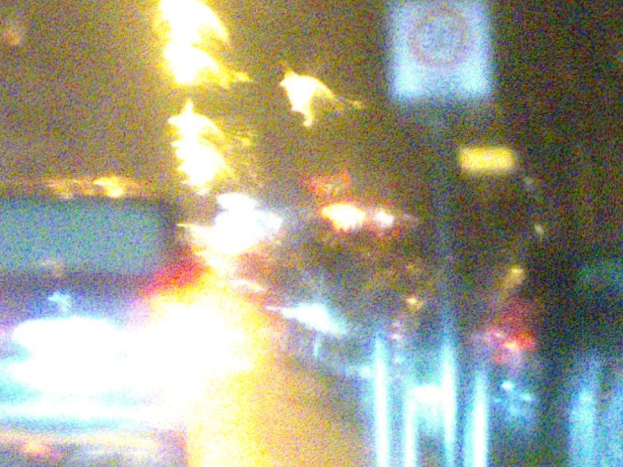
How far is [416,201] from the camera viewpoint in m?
18.6

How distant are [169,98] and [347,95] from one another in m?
1.08

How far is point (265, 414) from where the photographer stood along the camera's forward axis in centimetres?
1985

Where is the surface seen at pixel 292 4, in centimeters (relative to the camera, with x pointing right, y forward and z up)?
(-12, 1859, 136)

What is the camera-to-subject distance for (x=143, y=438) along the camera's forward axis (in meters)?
20.0

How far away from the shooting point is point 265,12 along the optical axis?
18595 mm

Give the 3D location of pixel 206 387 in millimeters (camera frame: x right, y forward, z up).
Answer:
(-671, 19970, -987)

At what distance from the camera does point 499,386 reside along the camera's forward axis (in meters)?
18.5

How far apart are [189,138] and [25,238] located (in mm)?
1782

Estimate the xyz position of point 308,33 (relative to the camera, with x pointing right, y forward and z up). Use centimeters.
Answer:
(-2, 1866, 119)

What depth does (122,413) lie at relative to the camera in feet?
65.4

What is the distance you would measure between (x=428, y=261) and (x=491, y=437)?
3.65 feet

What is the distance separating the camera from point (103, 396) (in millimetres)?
19914

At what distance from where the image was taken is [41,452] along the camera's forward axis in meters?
19.8

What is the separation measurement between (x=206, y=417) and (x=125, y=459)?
59cm

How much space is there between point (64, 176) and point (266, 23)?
206 centimetres

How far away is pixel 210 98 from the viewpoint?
1857cm

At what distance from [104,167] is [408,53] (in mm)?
2463
